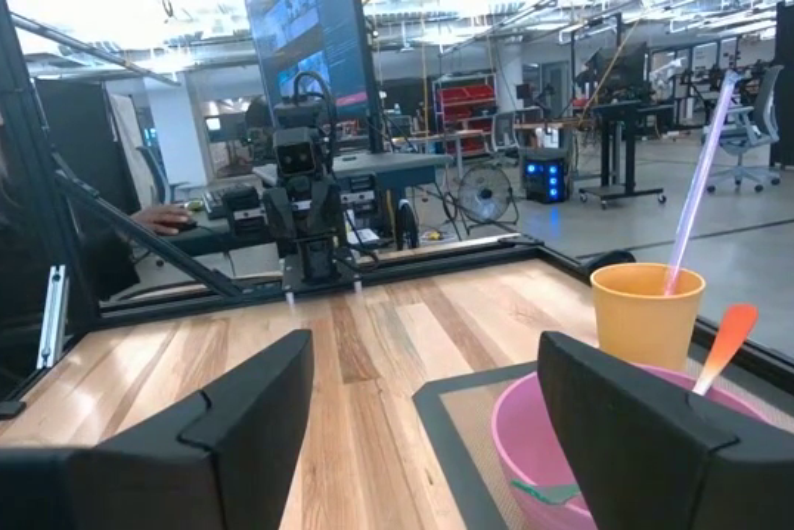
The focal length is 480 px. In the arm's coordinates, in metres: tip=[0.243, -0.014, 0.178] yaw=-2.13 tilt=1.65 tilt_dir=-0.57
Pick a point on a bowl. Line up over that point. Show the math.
Bowl: pixel (530, 451)
Spot straight below the gripper: below the image
Offset right in the image ~ 0.070 m
Offset up in the image ~ 0.170 m
Image right, in the arm's axes = (cos(yaw), sin(yaw)) = (cos(-2.13), sin(-2.13)) = (-0.531, -0.848)
Image up, in the arm's axes = (-sin(yaw), cos(yaw)) = (0.848, -0.531)
Move = offset right * image right + offset up * image up = 0.070 * (-0.531, -0.848) + 0.170 * (0.848, -0.531) = (0.107, -0.150) m
Goal = tip + move = (0.243, -0.014) + (0.107, -0.150) = (0.350, -0.164) m
Length of the move = sqrt(0.107**2 + (-0.150)**2) = 0.184 m
Lined up before moving (within 0.02 m)? 0.184 >= 0.02, so no
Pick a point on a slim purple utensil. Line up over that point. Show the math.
Slim purple utensil: pixel (710, 140)
Spot straight below the gripper: below the image
Offset right in the image ~ 0.256 m
Offset up in the image ~ 0.297 m
Image right, in the arm's axes = (cos(yaw), sin(yaw)) = (cos(-2.13), sin(-2.13)) = (-0.531, -0.848)
Image up, in the arm's axes = (-sin(yaw), cos(yaw)) = (0.848, -0.531)
Move = offset right * image right + offset up * image up = 0.256 * (-0.531, -0.848) + 0.297 * (0.848, -0.531) = (0.116, -0.375) m
Goal = tip + move = (0.243, -0.014) + (0.116, -0.375) = (0.359, -0.389) m
Length of the move = sqrt(0.116**2 + (-0.375)**2) = 0.393 m
Lined up before moving (within 0.02 m)? 0.393 >= 0.02, so no
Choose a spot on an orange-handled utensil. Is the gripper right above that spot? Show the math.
Orange-handled utensil: pixel (740, 318)
Spot straight below the gripper: below the image
Offset right in the image ~ 0.217 m
Offset up in the image ~ 0.195 m
Image right, in the arm's axes = (cos(yaw), sin(yaw)) = (cos(-2.13), sin(-2.13)) = (-0.531, -0.848)
Image up, in the arm's axes = (-sin(yaw), cos(yaw)) = (0.848, -0.531)
Move = offset right * image right + offset up * image up = 0.217 * (-0.531, -0.848) + 0.195 * (0.848, -0.531) = (0.050, -0.288) m
Goal = tip + move = (0.243, -0.014) + (0.050, -0.288) = (0.293, -0.302) m
Length of the move = sqrt(0.050**2 + (-0.288)**2) = 0.292 m
Lined up (within 0.02 m)? 0.292 >= 0.02, so no
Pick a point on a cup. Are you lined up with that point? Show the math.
Cup: pixel (644, 318)
Spot straight below the gripper: below the image
Offset right in the image ~ 0.177 m
Offset up in the image ~ 0.239 m
Image right, in the arm's axes = (cos(yaw), sin(yaw)) = (cos(-2.13), sin(-2.13)) = (-0.531, -0.848)
Image up, in the arm's axes = (-sin(yaw), cos(yaw)) = (0.848, -0.531)
Move = offset right * image right + offset up * image up = 0.177 * (-0.531, -0.848) + 0.239 * (0.848, -0.531) = (0.109, -0.277) m
Goal = tip + move = (0.243, -0.014) + (0.109, -0.277) = (0.352, -0.291) m
Length of the move = sqrt(0.109**2 + (-0.277)**2) = 0.298 m
Lined up (within 0.02 m)? 0.298 >= 0.02, so no
